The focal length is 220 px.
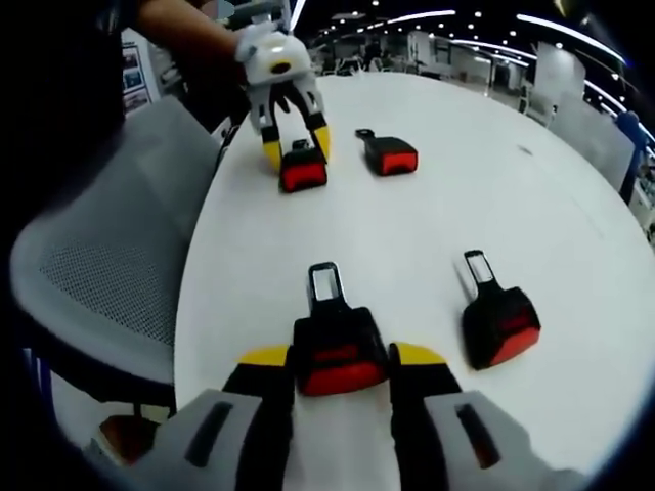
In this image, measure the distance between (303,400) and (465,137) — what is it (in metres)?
0.450

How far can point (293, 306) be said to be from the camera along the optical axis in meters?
0.150

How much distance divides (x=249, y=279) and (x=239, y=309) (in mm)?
27

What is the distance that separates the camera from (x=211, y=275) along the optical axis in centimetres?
17.6

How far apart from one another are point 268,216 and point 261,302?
0.097m

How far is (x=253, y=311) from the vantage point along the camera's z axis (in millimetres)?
150

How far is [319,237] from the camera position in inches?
7.39

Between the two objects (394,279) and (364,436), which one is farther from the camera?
(394,279)

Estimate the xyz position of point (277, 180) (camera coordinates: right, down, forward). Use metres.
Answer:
(-0.072, -0.090, 0.258)

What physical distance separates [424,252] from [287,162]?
0.171 meters

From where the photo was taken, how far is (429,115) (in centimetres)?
39.6

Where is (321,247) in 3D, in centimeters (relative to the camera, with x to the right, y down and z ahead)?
(-1.1, -0.4, 18.1)

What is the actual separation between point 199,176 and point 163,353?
28.8 cm

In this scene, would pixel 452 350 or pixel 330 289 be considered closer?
pixel 452 350

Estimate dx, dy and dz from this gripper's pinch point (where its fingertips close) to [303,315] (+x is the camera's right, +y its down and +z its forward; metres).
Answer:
(-0.026, -0.017, 0.020)

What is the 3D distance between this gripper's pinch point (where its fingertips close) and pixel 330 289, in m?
0.046

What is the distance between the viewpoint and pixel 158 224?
190 mm

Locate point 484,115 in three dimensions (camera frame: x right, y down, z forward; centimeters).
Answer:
(44.9, -41.0, 43.4)

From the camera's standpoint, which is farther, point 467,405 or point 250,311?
point 250,311

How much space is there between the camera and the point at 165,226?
20.3 centimetres

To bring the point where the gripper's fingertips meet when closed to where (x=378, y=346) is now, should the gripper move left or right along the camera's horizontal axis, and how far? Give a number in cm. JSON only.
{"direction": "right", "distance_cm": 2.0}

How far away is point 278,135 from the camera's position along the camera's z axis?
23.4 centimetres

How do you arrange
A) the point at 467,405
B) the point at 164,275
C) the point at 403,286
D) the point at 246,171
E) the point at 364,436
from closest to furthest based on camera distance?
the point at 467,405 < the point at 364,436 < the point at 403,286 < the point at 164,275 < the point at 246,171

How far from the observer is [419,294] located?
0.474ft

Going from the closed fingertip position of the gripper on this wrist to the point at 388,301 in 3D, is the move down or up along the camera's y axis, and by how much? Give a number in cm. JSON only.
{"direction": "up", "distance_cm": 2.7}

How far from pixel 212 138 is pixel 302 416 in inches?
18.61

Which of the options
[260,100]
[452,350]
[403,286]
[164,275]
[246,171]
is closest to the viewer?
[452,350]
